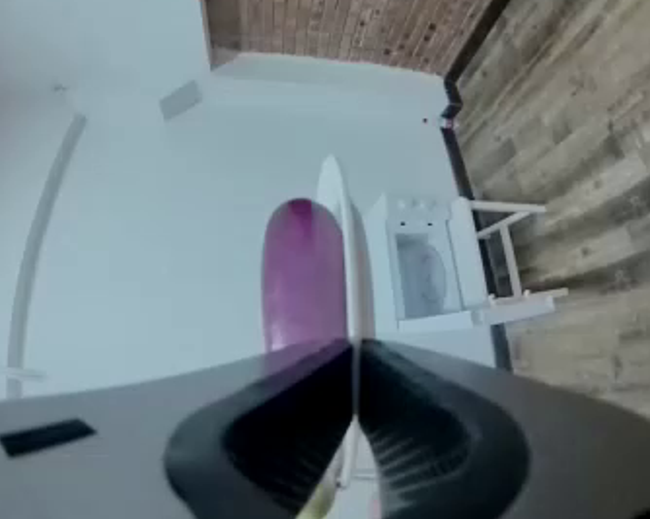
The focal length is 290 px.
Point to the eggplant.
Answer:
[296,273]

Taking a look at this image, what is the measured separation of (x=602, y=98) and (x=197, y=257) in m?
1.597

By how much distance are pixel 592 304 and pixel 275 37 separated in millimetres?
1773

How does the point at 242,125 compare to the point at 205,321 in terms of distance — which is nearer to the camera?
the point at 205,321

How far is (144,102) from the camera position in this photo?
115.0 cm

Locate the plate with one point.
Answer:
(355, 273)

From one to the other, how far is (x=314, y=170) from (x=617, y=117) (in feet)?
4.010

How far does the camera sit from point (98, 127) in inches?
47.81

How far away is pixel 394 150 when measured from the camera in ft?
4.621

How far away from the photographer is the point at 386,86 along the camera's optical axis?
1337mm

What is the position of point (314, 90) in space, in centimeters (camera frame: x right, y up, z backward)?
(-7.0, 82.8, -129.5)

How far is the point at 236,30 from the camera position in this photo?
1.126 meters

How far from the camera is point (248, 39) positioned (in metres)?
1.184

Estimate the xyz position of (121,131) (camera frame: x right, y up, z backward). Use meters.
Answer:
(-1.029, 0.576, -1.231)

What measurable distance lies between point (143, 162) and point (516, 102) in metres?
1.733

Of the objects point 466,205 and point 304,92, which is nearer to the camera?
point 466,205

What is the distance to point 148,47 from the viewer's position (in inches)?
40.15

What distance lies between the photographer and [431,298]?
3.398 ft
